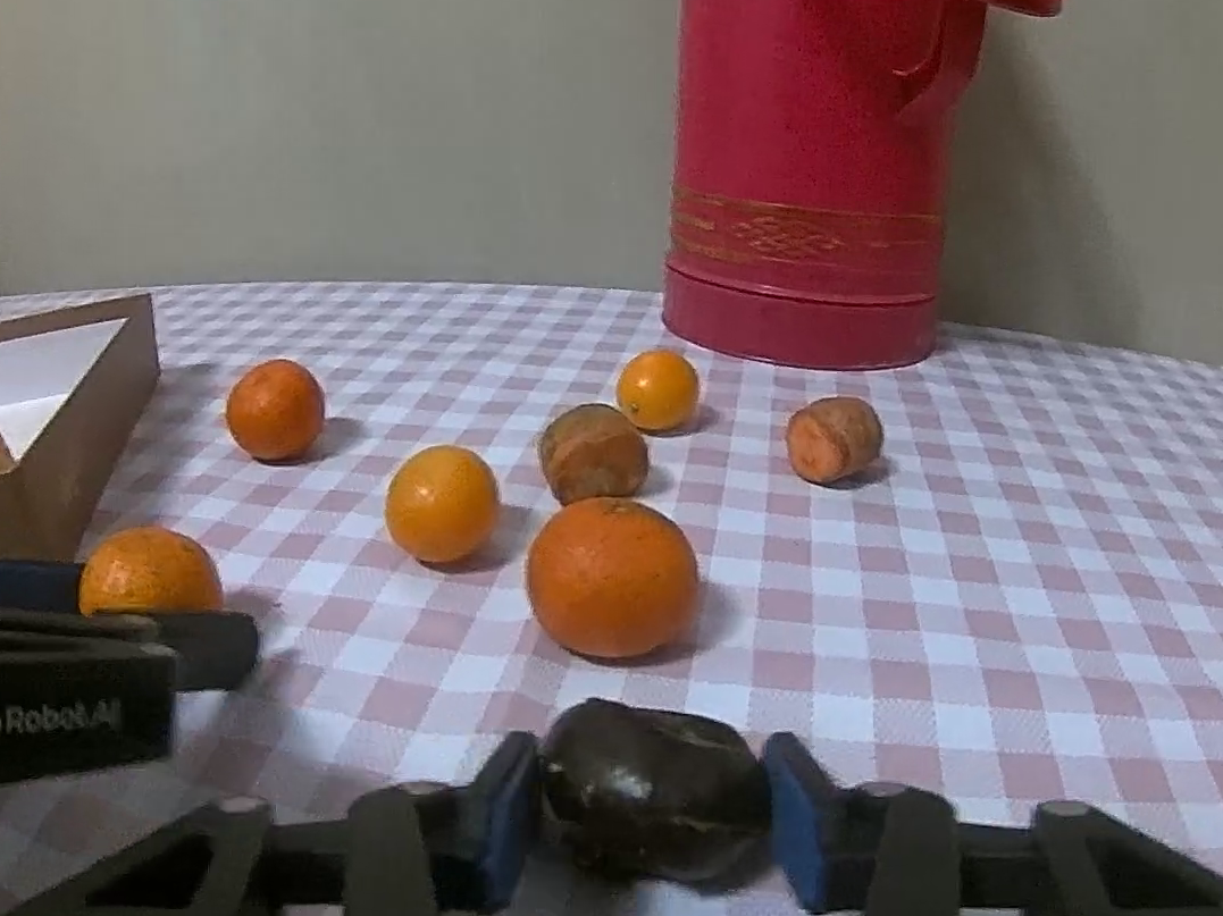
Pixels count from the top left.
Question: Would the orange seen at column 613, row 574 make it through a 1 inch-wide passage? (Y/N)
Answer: N

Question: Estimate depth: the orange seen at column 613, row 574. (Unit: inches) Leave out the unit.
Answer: 7.6

